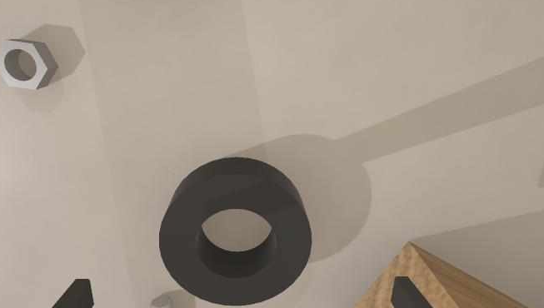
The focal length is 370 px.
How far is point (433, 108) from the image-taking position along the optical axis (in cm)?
15.2

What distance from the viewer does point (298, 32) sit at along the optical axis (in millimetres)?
138

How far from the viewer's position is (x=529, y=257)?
0.179 m

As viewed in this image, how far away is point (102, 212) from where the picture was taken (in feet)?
0.514

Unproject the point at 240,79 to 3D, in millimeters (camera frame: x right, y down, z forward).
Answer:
(-12, -29, 142)

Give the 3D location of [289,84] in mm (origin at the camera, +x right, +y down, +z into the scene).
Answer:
(7, -27, 144)

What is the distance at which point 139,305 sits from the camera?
0.571 ft

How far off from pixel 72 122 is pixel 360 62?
11.5 centimetres

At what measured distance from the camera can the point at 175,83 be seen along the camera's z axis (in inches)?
5.56

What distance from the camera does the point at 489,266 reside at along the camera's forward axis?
18.0 centimetres

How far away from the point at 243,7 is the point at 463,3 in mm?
82

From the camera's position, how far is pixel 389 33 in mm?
141

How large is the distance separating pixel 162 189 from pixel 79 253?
51 mm

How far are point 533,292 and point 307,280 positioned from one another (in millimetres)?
115

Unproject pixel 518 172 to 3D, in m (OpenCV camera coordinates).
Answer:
(0.108, 0.008, 0.164)

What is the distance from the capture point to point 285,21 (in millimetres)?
137

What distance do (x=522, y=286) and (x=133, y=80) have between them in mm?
206
